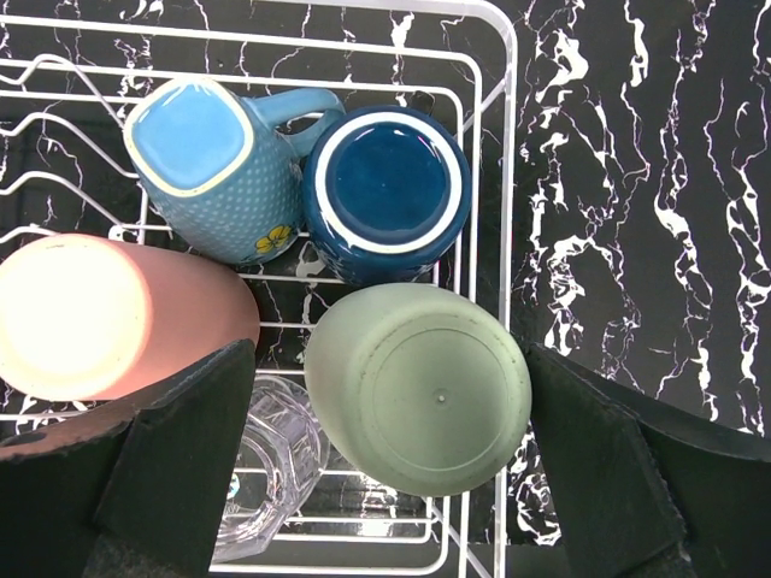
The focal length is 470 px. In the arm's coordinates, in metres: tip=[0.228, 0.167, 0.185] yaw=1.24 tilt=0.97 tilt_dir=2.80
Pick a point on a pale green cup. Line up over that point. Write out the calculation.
Pale green cup: at (422, 385)
Spot straight below the gripper: (384, 355)
Gap right in the picture: about 0.010 m
Gap up in the picture: about -0.007 m
Picture right, in the arm's axes = (cos(yaw), sin(yaw)) = (cos(1.24), sin(1.24)) = (0.325, 0.946)
Picture up, in the arm's axes = (-sin(yaw), cos(yaw)) = (-0.946, 0.325)
Move = gap right * picture right + gap up * picture up = 0.010 * (0.325, 0.946) + (-0.007) * (-0.946, 0.325) = (0.010, 0.007) m
New position = tip + move = (0.228, 0.167) + (0.010, 0.007) = (0.238, 0.174) m
Distance to move = sqrt(0.010^2 + 0.007^2) = 0.012 m
Lined up to begin with (within 0.02 m)? 0.012 < 0.02, so yes
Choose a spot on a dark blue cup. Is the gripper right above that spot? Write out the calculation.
Dark blue cup: at (386, 181)
Spot straight below the gripper: (384, 355)
Gap right in the picture: about 0.001 m
Gap up in the picture: about 0.081 m
Picture right, in the arm's axes = (cos(yaw), sin(yaw)) = (cos(1.24), sin(1.24)) = (0.325, 0.946)
Picture up, in the arm's axes = (-sin(yaw), cos(yaw)) = (-0.946, 0.325)
Move = gap right * picture right + gap up * picture up = 0.001 * (0.325, 0.946) + 0.081 * (-0.946, 0.325) = (-0.076, 0.027) m
New position = tip + move = (0.228, 0.167) + (-0.076, 0.027) = (0.152, 0.194) m
Distance to move = sqrt((-0.076)^2 + 0.027^2) = 0.081 m
Lined up (within 0.02 m)? 0.081 >= 0.02, so no
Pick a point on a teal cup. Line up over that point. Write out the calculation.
Teal cup: at (210, 167)
Spot straight below the gripper: (384, 355)
Gap right in the picture: about -0.074 m
Gap up in the picture: about 0.077 m
Picture right, in the arm's axes = (cos(yaw), sin(yaw)) = (cos(1.24), sin(1.24)) = (0.325, 0.946)
Picture up, in the arm's axes = (-sin(yaw), cos(yaw)) = (-0.946, 0.325)
Move = gap right * picture right + gap up * picture up = -0.074 * (0.325, 0.946) + 0.077 * (-0.946, 0.325) = (-0.097, -0.045) m
New position = tip + move = (0.228, 0.167) + (-0.097, -0.045) = (0.131, 0.122) m
Distance to move = sqrt((-0.097)^2 + (-0.045)^2) = 0.107 m
Lined up to begin with (within 0.02 m)? 0.107 >= 0.02, so no
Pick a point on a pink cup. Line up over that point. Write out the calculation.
Pink cup: at (109, 316)
Spot straight below the gripper: (384, 355)
Gap right in the picture: about -0.099 m
Gap up in the picture: about 0.014 m
Picture right, in the arm's axes = (cos(yaw), sin(yaw)) = (cos(1.24), sin(1.24)) = (0.325, 0.946)
Picture up, in the arm's axes = (-sin(yaw), cos(yaw)) = (-0.946, 0.325)
Move = gap right * picture right + gap up * picture up = -0.099 * (0.325, 0.946) + 0.014 * (-0.946, 0.325) = (-0.045, -0.089) m
New position = tip + move = (0.228, 0.167) + (-0.045, -0.089) = (0.183, 0.078) m
Distance to move = sqrt((-0.045)^2 + (-0.089)^2) = 0.100 m
Lined up to begin with (within 0.02 m)? 0.100 >= 0.02, so no
